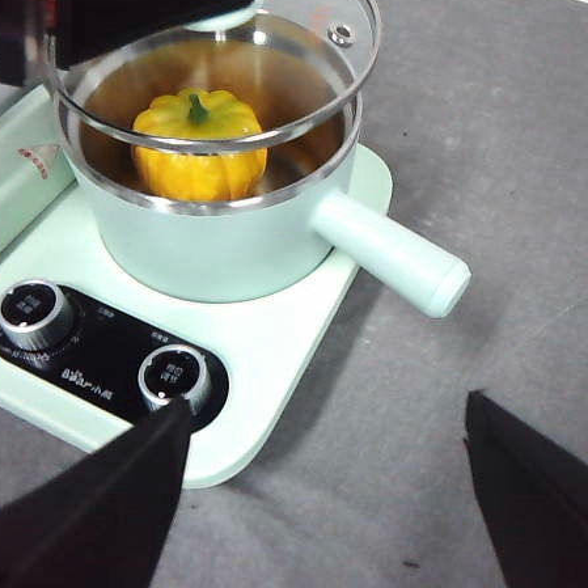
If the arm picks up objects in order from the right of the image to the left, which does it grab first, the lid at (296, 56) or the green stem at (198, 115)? the lid
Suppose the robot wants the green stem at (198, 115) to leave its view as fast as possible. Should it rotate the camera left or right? right
